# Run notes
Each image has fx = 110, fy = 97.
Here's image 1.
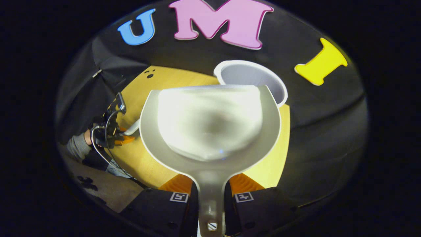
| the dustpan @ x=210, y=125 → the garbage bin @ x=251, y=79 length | 33.5 centimeters |
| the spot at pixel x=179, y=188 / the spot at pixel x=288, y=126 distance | 59.4 centimeters |
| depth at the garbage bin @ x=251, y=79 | 37.9 centimeters |
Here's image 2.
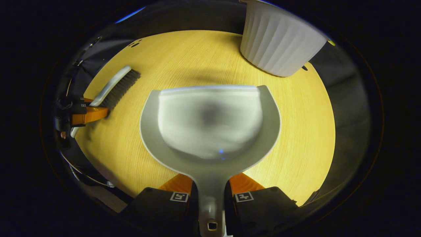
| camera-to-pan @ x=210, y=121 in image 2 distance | 16.7 centimeters |
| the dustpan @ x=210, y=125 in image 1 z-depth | 17.3 centimeters |
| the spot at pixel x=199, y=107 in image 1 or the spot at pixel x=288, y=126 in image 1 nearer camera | the spot at pixel x=199, y=107 in image 1 |
